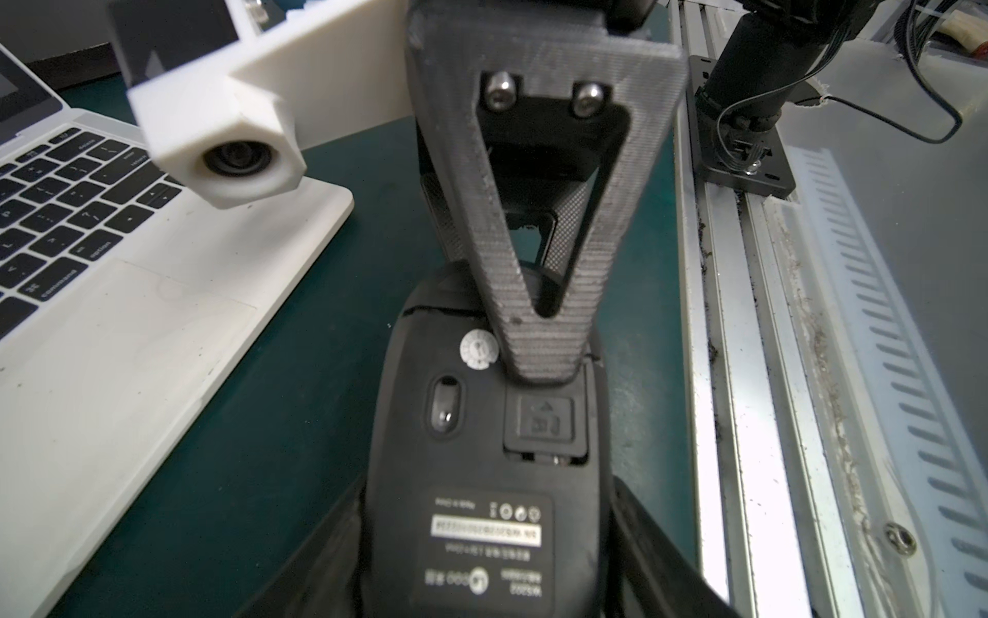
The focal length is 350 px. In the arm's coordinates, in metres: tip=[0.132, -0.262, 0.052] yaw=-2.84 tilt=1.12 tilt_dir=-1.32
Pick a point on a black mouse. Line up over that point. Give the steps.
Black mouse: pixel (480, 480)
Going straight down, the gripper lands at: (489, 495)
Gap right in the picture ≈ -0.004 m
Gap up in the picture ≈ -0.002 m
Picture right, in the arm's axes = (cos(yaw), sin(yaw)) = (cos(-2.84), sin(-2.84)) = (-0.955, -0.297)
Picture up, in the arm's axes = (-sin(yaw), cos(yaw)) = (0.297, -0.955)
Move = gap right × picture right + gap up × picture up = -0.004 × (-0.955, -0.297) + (-0.002) × (0.297, -0.955) = (0.003, 0.003) m
Target = tip + move = (0.132, -0.262) + (0.003, 0.003) = (0.135, -0.259) m
Length of the move = √(0.003² + 0.003²) = 0.004 m
Lined up already (within 0.02 m)? 0.004 < 0.02, so yes
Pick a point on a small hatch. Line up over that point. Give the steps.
Small hatch: pixel (544, 421)
Going straight down, the gripper lands at: (489, 495)
Gap right in the picture ≈ 0.010 m
Gap up in the picture ≈ 0.009 m
Picture right, in the arm's axes = (cos(yaw), sin(yaw)) = (cos(-2.84), sin(-2.84)) = (-0.955, -0.297)
Picture up, in the arm's axes = (-sin(yaw), cos(yaw)) = (0.297, -0.955)
Move = gap right × picture right + gap up × picture up = 0.010 × (-0.955, -0.297) + 0.009 × (0.297, -0.955) = (-0.007, -0.012) m
Target = tip + move = (0.132, -0.262) + (-0.007, -0.012) = (0.125, -0.274) m
Length of the move = √((-0.007)² + (-0.012)²) = 0.014 m
Lined up already (within 0.02 m)? 0.014 < 0.02, so yes
